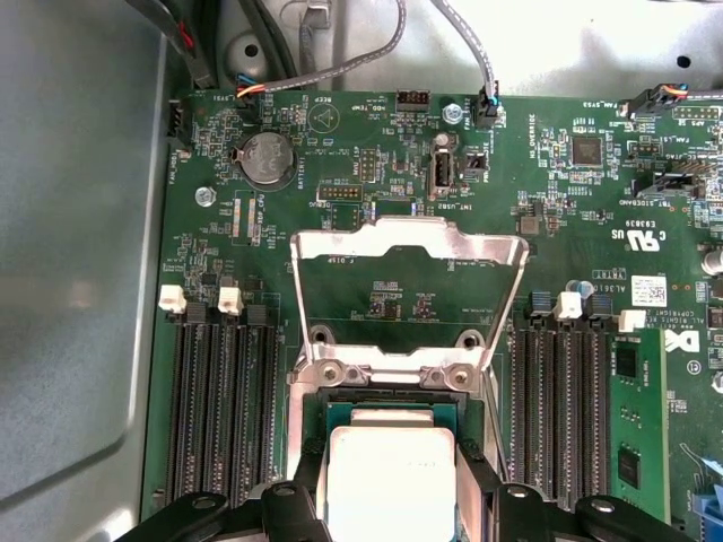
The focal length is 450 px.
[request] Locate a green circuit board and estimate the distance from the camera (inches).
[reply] <373, 159>, 6.8in
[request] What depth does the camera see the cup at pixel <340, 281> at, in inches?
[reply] I can't see the cup here.
